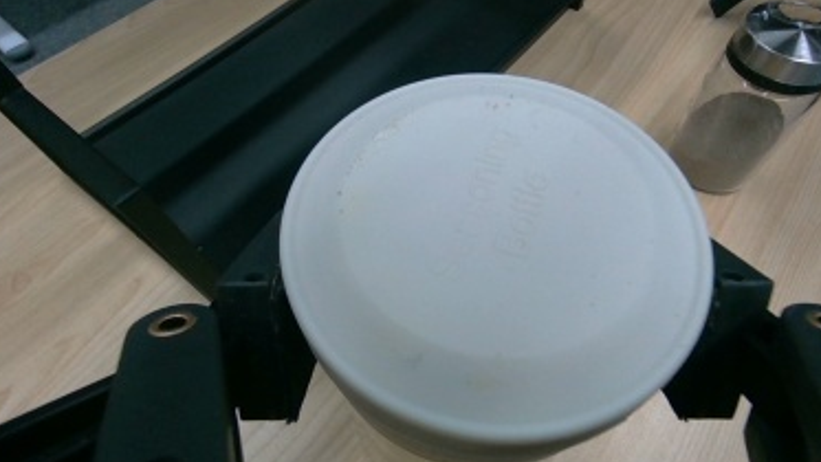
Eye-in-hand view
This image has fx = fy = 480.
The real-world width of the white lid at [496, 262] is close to 0.07 m.
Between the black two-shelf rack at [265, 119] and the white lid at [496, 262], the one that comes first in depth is the white lid.
